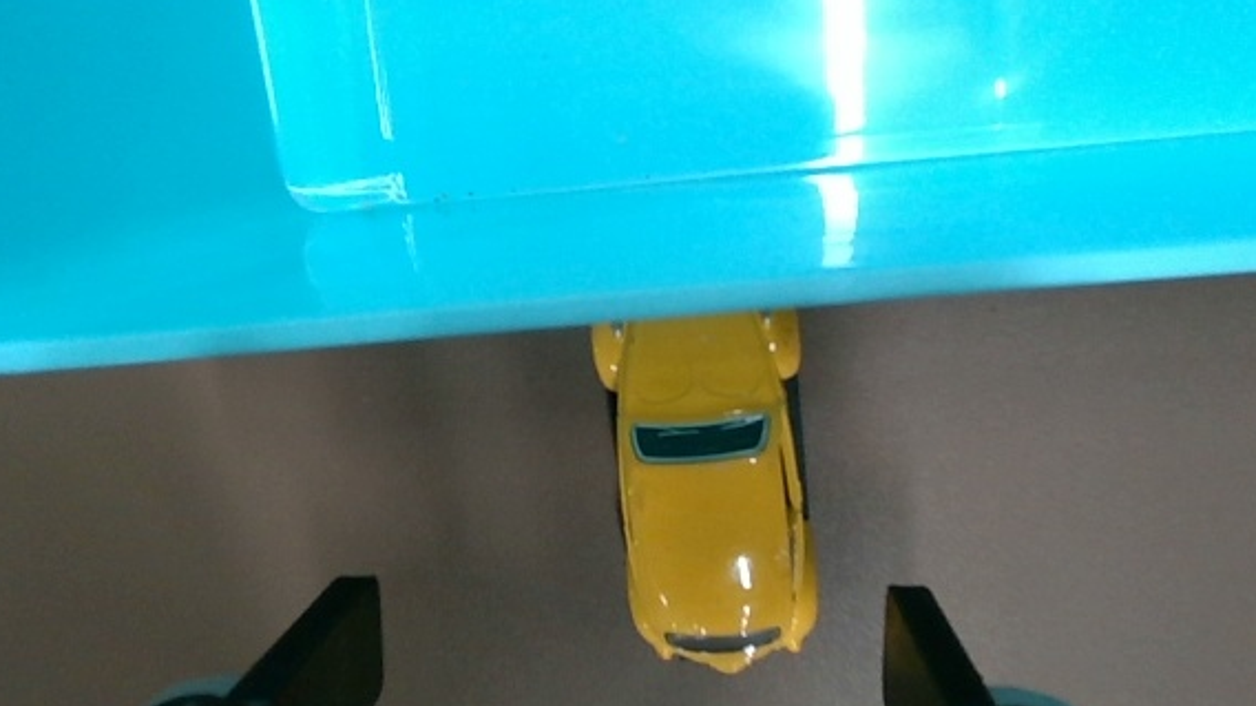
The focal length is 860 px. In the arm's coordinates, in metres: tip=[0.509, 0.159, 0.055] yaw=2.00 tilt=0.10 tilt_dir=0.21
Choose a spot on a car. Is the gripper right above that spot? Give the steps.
Car: at (710, 521)
Where the gripper would land: (645, 555)
Error right in the picture ≈ 0.015 m
Error up in the picture ≈ 0.009 m
Picture right, in the arm's axes = (cos(yaw), sin(yaw)) = (cos(2.00), sin(2.00)) = (-0.416, 0.909)
Picture up, in the arm's axes = (-sin(yaw), cos(yaw)) = (-0.909, -0.416)
Move = error right * picture right + error up * picture up = 0.015 * (-0.416, 0.909) + 0.009 * (-0.909, -0.416) = (-0.014, 0.010) m
Target = tip + move = (0.509, 0.159) + (-0.014, 0.010) = (0.495, 0.169) m
Distance to move = sqrt((-0.014)^2 + 0.010^2) = 0.017 m
Lined up (within 0.02 m)? 0.017 < 0.02, so yes
